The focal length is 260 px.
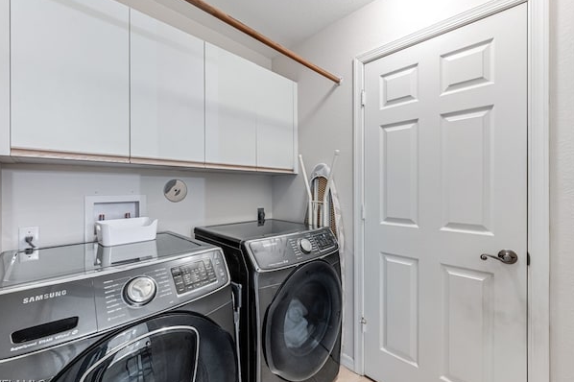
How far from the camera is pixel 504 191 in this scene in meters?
1.22

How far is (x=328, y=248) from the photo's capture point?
62.9 inches

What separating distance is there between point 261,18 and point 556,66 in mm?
1698

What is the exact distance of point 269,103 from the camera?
1.93m

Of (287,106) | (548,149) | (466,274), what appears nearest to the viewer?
(548,149)

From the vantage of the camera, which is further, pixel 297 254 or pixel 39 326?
pixel 297 254

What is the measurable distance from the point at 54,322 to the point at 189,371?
49 cm

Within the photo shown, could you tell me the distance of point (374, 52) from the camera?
167 centimetres

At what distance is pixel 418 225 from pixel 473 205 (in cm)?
29

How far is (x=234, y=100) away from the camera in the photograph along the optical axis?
1.70 m

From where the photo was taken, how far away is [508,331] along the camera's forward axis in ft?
3.98

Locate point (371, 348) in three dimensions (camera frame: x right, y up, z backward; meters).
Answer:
(0.57, -1.06, -1.71)

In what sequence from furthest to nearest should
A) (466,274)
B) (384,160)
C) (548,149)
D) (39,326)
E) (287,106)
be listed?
(287,106), (384,160), (466,274), (548,149), (39,326)

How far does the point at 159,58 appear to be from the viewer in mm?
1361

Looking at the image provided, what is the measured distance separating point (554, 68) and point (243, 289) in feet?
5.61

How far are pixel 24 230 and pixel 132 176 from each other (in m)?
0.55

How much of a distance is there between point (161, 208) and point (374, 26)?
6.10 feet

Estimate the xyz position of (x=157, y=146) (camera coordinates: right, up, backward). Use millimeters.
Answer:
(-689, 239, -1367)

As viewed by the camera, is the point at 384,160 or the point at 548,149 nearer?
the point at 548,149

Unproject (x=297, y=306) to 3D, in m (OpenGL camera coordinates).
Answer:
(0.06, -0.65, -1.44)

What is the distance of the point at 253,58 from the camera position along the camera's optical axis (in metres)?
2.26

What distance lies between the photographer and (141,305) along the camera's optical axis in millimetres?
861
